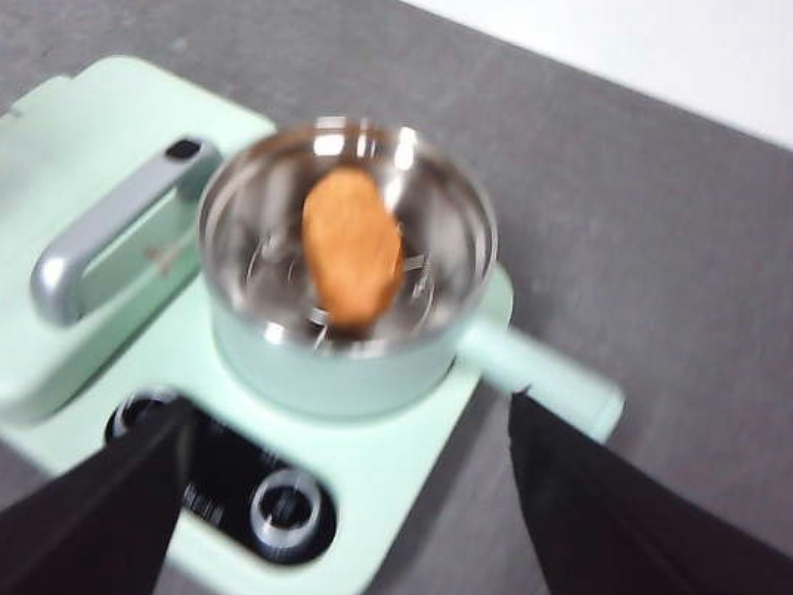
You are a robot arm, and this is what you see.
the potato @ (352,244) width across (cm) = 5.1
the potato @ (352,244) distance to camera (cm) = 33.7
